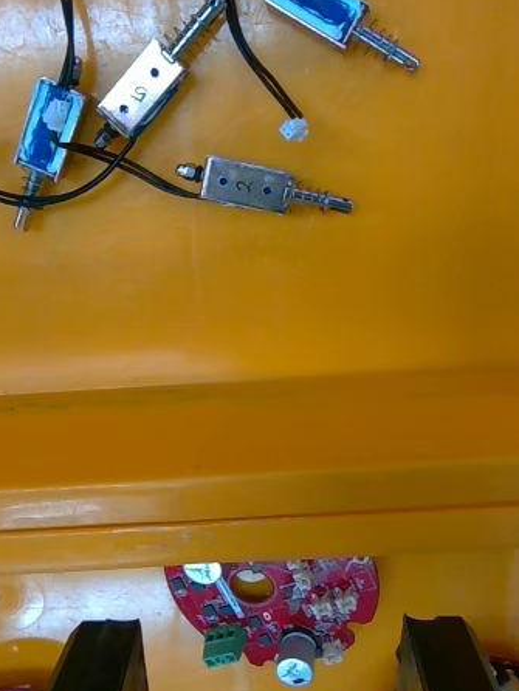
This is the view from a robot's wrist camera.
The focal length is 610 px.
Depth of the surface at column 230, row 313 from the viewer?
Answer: 9.2 in
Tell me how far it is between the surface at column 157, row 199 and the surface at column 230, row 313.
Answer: 1.9 in
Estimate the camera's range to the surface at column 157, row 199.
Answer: 8.7 in
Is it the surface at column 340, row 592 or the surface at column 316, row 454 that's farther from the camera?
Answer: the surface at column 340, row 592
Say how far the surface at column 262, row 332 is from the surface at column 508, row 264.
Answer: 3.8 in
